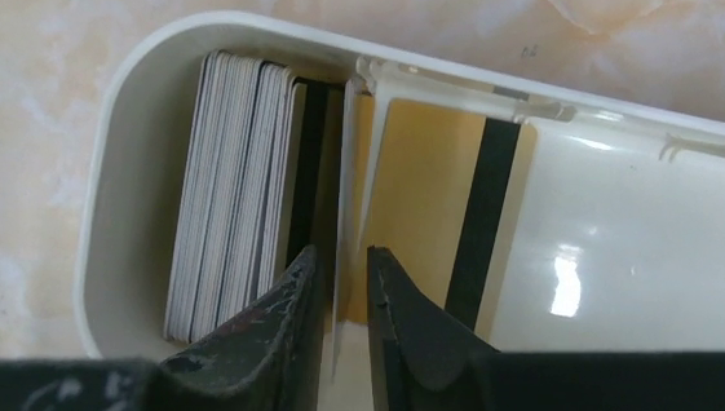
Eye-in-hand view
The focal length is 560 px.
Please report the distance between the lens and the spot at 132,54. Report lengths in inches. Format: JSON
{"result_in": 5.1}

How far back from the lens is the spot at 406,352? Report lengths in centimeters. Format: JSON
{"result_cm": 8.0}

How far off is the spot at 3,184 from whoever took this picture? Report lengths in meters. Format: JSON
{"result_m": 0.220}

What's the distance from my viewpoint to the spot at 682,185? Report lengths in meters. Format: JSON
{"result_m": 0.202}

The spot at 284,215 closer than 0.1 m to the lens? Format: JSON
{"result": false}

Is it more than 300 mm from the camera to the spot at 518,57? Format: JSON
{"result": false}

